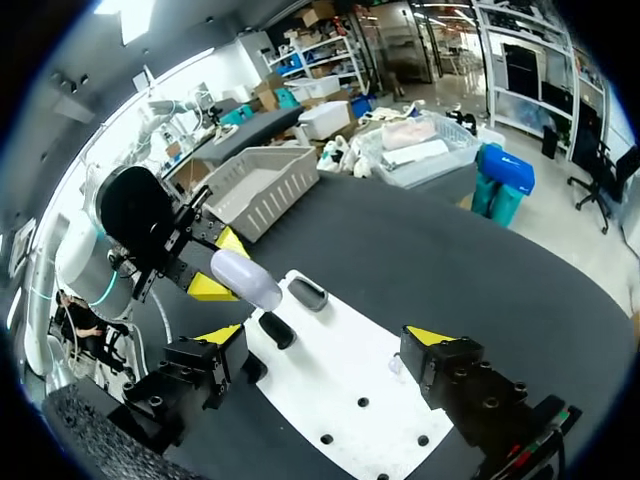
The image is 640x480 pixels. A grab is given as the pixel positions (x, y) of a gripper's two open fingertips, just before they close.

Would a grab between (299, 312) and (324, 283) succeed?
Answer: Yes

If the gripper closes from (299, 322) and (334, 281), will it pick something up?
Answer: Yes

